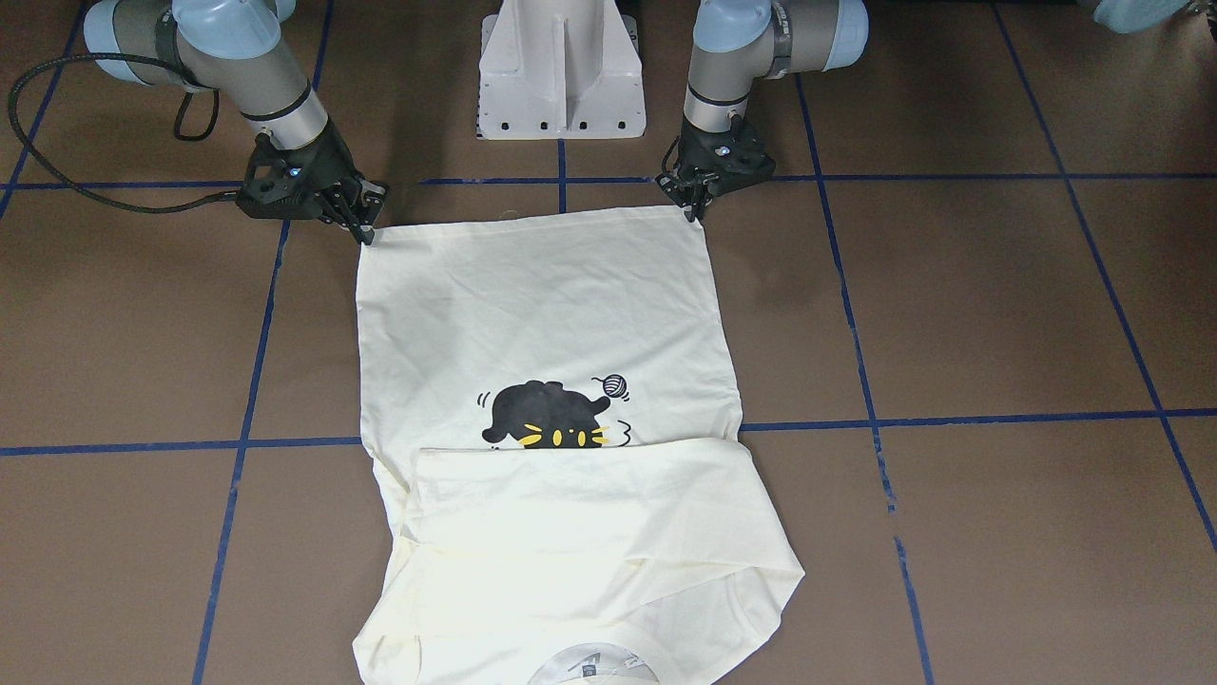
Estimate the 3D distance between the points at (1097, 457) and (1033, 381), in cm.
11.9
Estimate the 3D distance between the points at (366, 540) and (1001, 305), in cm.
91.7
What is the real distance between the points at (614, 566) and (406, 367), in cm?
36.7
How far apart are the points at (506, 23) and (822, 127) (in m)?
0.52
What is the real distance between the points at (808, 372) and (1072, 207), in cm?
53.5
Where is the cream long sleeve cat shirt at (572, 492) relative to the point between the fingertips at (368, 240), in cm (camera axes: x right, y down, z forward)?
27.2, 31.7, -6.5
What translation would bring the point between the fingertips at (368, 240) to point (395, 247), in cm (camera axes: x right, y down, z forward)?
2.4, 0.5, 3.2
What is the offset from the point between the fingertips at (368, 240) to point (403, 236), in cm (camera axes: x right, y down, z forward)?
3.2, -1.3, 4.5
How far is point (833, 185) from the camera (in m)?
1.02
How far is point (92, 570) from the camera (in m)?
0.75
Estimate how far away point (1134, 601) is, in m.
0.78
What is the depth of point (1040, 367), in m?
0.91
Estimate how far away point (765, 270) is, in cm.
95.4
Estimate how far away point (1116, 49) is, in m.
1.19
